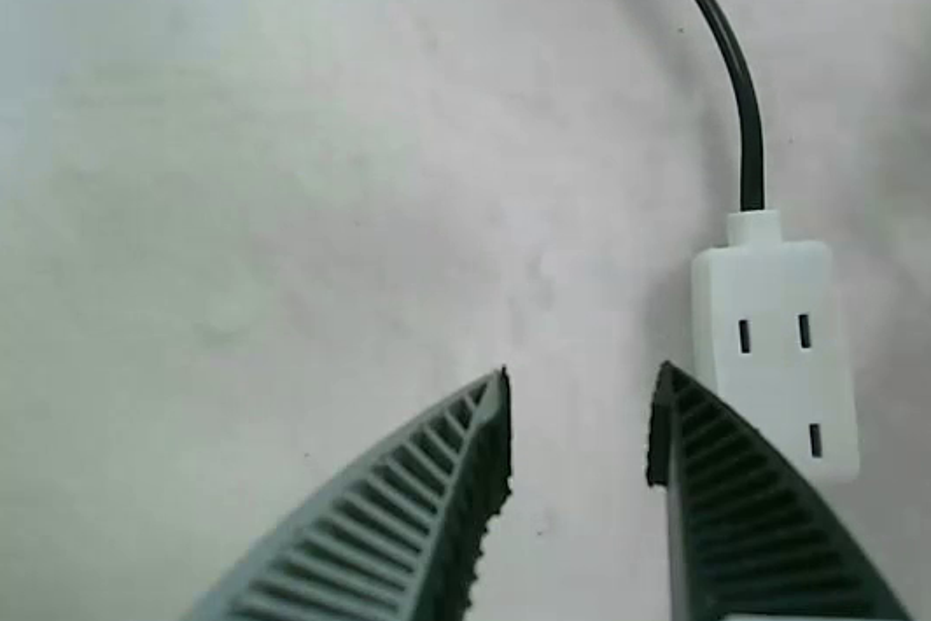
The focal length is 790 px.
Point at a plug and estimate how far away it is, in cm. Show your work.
Position in the image: (769, 333)
Endpoints: (695, 357), (842, 340)
Apparent span = √((842 − 695)² + (357 − 340)²) = 148 px
Real span ≈ 2.9 cm
Distance = focal length × real span ÷ apparent span = 790 × 2.9 ÷ 148 = 15.5 cm
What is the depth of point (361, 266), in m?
0.18
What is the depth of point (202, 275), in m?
0.19
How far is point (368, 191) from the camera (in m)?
0.18
